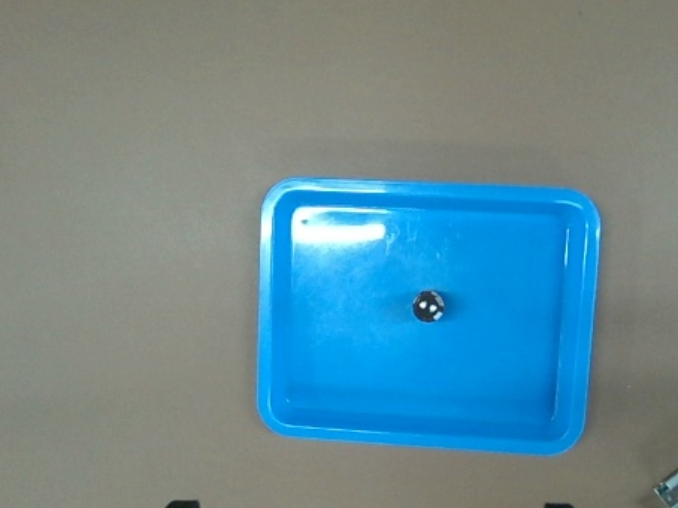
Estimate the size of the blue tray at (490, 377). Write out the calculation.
Physical span ≈ 33.2 cm
Edges: (260, 306), (591, 323)
Span in the image = √((591 − 260)² + (323 − 306)²) = 331 px
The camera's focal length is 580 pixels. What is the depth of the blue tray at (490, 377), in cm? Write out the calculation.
Depth = focal length × physical span / span in the image = 580 × 33.2 / 331 = 58.2 cm
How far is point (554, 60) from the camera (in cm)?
57.3
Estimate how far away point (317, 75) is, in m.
0.59
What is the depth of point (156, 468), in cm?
64.0
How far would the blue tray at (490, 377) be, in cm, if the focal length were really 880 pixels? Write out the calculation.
Depth = focal length × physical span / span in the image = 880 × 33.2 / 331 = 88.3 cm
